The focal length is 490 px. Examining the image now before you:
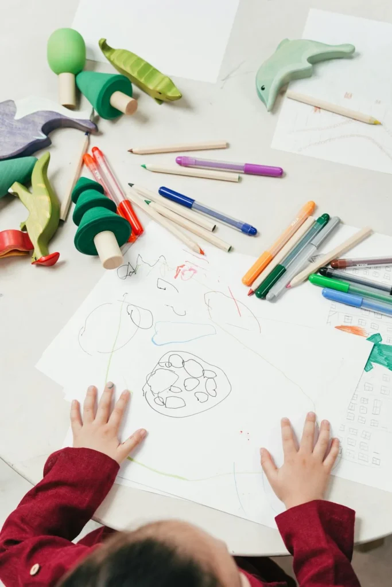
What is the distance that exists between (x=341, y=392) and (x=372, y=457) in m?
0.08

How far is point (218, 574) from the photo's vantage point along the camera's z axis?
0.41 metres

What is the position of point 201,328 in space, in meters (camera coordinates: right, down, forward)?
(0.01, 0.05, 0.65)

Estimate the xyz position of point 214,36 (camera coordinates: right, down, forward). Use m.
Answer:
(0.03, -0.45, 0.86)

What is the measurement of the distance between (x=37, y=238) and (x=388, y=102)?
582 mm

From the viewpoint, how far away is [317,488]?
0.54 m

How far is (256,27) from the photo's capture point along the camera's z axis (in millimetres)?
861

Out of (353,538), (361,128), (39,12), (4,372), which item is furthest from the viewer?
(39,12)

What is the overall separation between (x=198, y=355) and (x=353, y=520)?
9.9 inches

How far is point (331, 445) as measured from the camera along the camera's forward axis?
56 centimetres

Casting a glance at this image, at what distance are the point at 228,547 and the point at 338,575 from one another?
4.6 inches

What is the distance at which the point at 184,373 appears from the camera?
618mm

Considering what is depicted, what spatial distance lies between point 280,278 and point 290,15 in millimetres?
508

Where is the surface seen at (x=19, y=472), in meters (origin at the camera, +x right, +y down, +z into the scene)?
(-0.21, 0.21, 0.58)

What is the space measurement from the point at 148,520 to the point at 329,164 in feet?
1.82

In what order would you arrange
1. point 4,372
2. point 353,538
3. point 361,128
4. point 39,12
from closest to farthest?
point 353,538
point 4,372
point 361,128
point 39,12

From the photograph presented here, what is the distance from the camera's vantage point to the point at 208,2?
34.9 inches

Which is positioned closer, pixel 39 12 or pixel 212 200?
pixel 212 200

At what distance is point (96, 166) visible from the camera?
767 mm

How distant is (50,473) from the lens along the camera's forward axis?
56cm

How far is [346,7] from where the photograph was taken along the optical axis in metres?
0.86

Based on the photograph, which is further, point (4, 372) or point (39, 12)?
point (39, 12)

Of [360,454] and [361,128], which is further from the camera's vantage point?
[361,128]
